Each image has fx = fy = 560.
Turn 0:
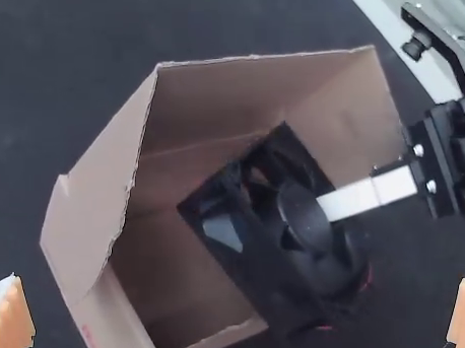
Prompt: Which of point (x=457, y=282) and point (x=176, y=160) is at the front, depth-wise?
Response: point (x=176, y=160)

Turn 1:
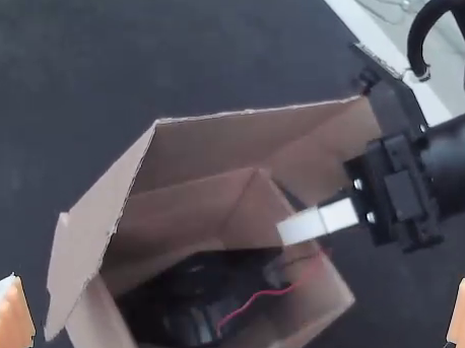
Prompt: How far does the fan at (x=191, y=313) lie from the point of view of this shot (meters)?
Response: 0.35 m

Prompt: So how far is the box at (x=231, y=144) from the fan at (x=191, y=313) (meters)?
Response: 0.12 m

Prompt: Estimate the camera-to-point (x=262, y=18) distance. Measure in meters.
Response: 0.80 m

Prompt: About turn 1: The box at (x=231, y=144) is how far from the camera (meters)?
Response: 0.32 m

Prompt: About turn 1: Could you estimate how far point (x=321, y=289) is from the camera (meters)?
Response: 0.42 m

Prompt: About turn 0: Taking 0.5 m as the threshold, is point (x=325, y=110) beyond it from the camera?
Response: no

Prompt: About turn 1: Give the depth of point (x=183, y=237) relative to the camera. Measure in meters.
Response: 0.46 m

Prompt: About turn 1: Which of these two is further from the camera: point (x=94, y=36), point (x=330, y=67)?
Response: point (x=330, y=67)

